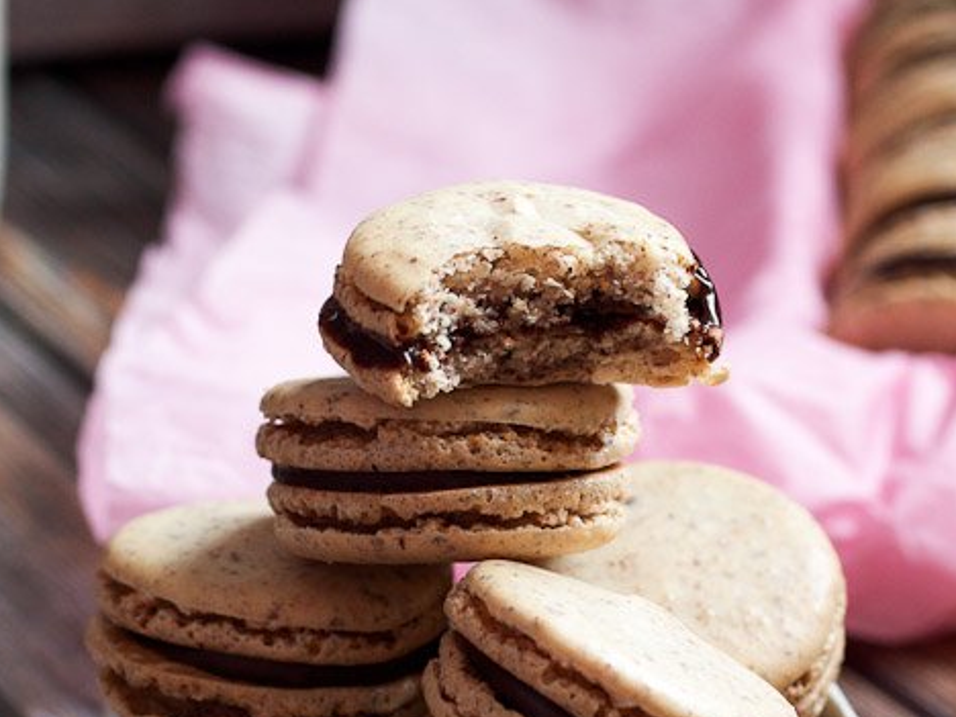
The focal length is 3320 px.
Measure the straight-line distance from the macaron shell at (538,364) to the beige macaron top at (448,427).
=> A string stretched from the macaron shell at (538,364) to the beige macaron top at (448,427) would measure 0.6 inches.
What depth does the camera see the chocolate ganache filling at (564,319) at?
=> The chocolate ganache filling at (564,319) sits 15.4 inches from the camera.
how far apart the macaron at (519,293) and the chocolate ganache filling at (564,319)
=> A string stretched from the macaron at (519,293) to the chocolate ganache filling at (564,319) would measure 0.3 inches.
Is the distance from the camera to the macaron shell at (538,364) greater than the distance to pixel (78,683)?
=> no
Let me know the depth of the beige macaron top at (448,427).
=> The camera is separated from the beige macaron top at (448,427) by 15.2 inches.
